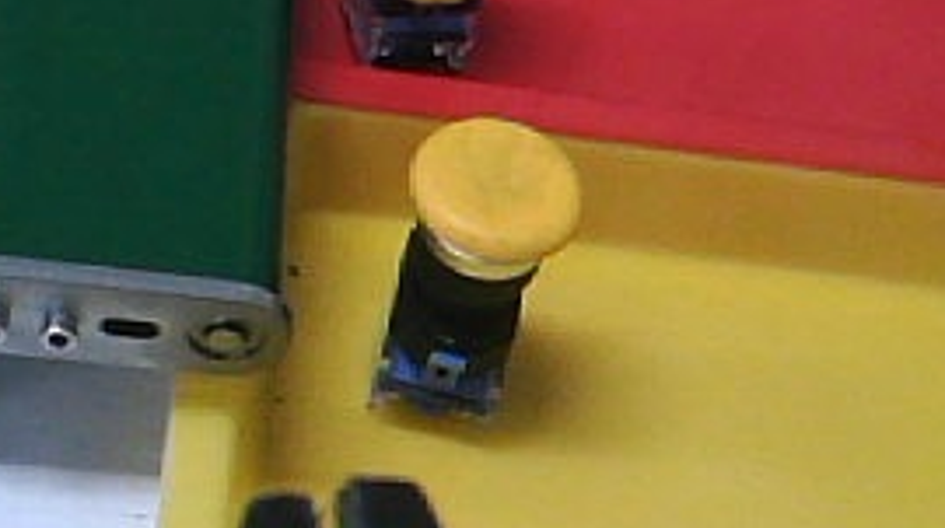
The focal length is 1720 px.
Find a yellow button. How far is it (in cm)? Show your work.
Location: (495, 180)
Edges: (442, 130), (550, 254)
Size in the image = sqrt((550 - 442)**2 + (254 - 130)**2) = 164 px
Actual size ~ 3.6 cm
Distance = focal length * actual size / size in the image = 1720 * 3.6 / 164 = 37.8 cm
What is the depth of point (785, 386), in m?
0.43
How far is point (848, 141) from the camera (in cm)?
45.0
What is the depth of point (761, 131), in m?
0.45
